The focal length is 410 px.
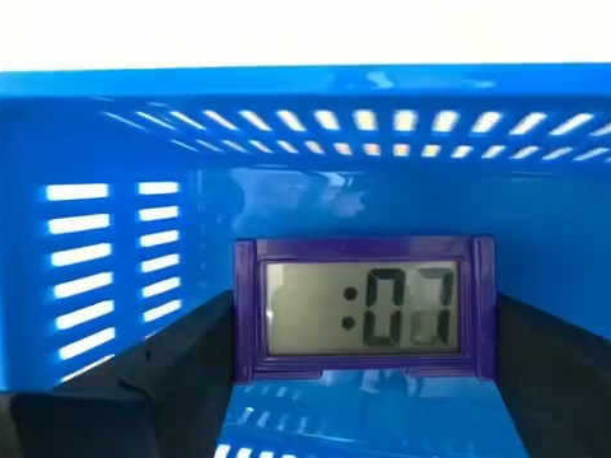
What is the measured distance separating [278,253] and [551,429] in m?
0.07

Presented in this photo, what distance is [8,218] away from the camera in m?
0.08

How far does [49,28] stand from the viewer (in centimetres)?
13.4

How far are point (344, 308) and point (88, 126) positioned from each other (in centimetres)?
6.7

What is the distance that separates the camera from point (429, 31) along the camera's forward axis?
0.11 m

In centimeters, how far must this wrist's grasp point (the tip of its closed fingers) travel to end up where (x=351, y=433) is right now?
4.6

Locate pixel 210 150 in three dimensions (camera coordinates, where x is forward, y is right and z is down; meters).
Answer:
(0.108, -0.024, -0.020)

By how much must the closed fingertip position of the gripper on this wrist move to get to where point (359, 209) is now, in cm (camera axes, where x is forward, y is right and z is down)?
(0.8, 0.1, -2.6)

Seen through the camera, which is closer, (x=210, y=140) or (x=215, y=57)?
(x=210, y=140)

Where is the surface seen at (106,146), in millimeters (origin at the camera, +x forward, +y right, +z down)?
(95, -45, -19)

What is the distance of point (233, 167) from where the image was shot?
0.400 feet

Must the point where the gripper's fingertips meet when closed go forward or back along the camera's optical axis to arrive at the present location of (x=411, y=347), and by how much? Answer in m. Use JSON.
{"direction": "back", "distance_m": 0.018}

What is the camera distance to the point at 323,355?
0.302 feet

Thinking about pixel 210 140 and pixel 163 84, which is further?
pixel 210 140

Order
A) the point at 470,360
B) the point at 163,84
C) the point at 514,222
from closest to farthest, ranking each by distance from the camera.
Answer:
the point at 163,84, the point at 470,360, the point at 514,222

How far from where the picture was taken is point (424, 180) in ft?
0.36

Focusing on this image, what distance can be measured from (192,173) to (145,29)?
1.83 inches

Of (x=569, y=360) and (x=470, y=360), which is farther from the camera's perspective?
(x=470, y=360)

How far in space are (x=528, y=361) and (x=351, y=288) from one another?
39mm

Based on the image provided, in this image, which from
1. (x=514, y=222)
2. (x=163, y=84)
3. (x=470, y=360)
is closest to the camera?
(x=163, y=84)

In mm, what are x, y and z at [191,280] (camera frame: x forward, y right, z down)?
(128, -35, 16)

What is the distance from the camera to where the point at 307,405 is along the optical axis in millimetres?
127

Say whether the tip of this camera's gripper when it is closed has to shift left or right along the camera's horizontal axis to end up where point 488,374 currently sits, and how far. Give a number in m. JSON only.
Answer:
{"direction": "right", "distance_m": 0.026}

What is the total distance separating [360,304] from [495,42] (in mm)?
77

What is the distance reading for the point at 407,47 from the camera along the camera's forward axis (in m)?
0.11

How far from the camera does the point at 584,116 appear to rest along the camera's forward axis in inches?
2.56
